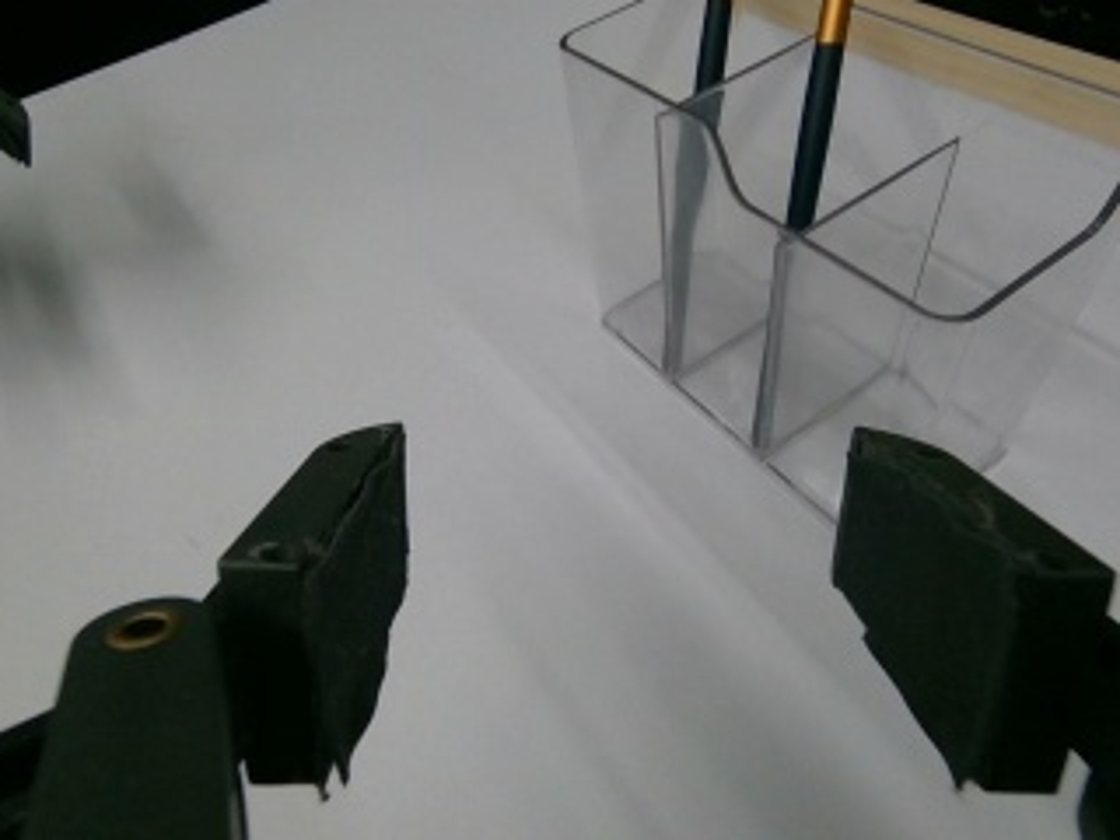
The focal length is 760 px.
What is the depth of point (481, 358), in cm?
27.6
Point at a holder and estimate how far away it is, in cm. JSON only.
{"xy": [880, 320], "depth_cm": 15.4}
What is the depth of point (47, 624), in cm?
23.6
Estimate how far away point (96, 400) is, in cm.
29.9
